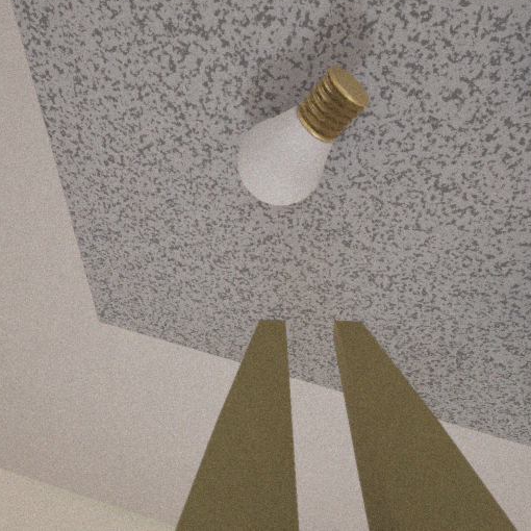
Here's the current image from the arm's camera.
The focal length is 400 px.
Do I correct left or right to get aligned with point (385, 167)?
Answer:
Right
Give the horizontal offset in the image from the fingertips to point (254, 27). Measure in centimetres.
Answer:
1.5 cm left
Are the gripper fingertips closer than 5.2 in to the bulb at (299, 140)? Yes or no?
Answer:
Yes
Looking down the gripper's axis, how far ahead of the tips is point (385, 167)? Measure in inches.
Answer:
2.9 in
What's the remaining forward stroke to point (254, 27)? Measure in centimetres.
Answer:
7.2 cm
